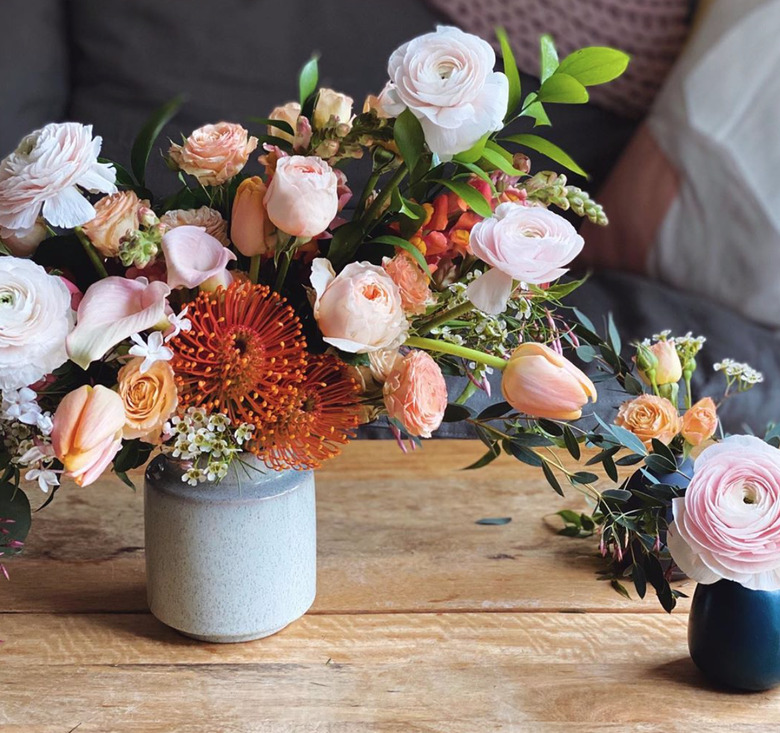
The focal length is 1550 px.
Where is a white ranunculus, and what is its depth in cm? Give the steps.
Location: (447, 88)
Edge pixels: (405, 43), (488, 131)
Apparent size = √((488 - 405)² + (131 - 43)²) = 121 px
True size ≈ 7.5 cm
Depth = focal length × true size / apparent size = 1550 × 7.5 / 121 = 96.1 cm
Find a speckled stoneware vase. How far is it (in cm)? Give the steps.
Location: (230, 550)
Edge pixels: (146, 518), (314, 582)
Apparent size = √((314 - 146)² + (582 - 518)²) = 180 px
True size ≈ 12.8 cm
Depth = focal length × true size / apparent size = 1550 × 12.8 / 180 = 110.2 cm
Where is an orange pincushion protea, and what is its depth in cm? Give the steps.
Location: (241, 356)
Edge pixels: (231, 284), (253, 450)
Apparent size = √((253 - 231)² + (450 - 284)²) = 167 px
True size ≈ 10.9 cm
Depth = focal length × true size / apparent size = 1550 × 10.9 / 167 = 101.2 cm
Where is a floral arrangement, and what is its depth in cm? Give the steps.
Location: (669, 474)
Edge pixels: (613, 330), (711, 582)
Apparent size = √((711 - 613)² + (582 - 330)²) = 270 px
True size ≈ 19.7 cm
Depth = focal length × true size / apparent size = 1550 × 19.7 / 270 = 113.1 cm
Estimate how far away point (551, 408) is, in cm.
101.7
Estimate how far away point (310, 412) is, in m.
1.038
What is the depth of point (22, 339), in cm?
94.5
